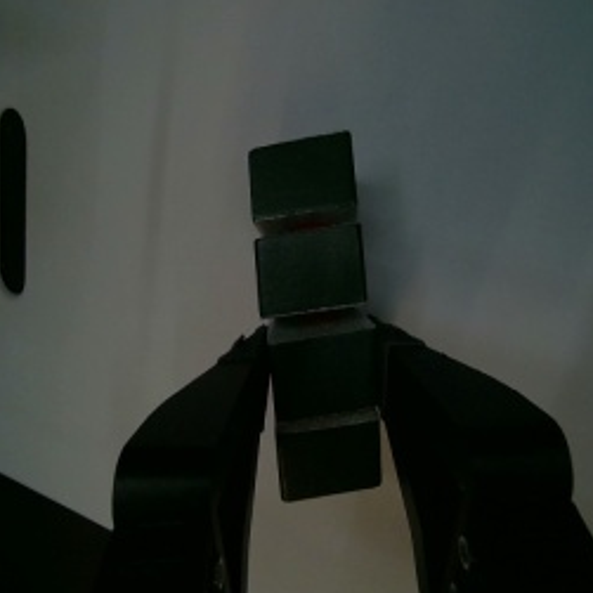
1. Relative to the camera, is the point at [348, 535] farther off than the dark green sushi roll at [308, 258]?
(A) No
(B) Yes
B
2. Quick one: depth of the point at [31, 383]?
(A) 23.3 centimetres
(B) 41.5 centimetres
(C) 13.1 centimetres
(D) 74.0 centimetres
A
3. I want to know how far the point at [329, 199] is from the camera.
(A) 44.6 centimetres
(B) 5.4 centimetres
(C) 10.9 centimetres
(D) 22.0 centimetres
C
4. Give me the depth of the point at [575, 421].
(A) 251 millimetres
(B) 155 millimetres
B
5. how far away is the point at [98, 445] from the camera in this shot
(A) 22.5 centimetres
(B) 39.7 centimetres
A
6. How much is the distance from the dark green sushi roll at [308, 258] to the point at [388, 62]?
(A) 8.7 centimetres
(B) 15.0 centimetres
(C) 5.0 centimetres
A
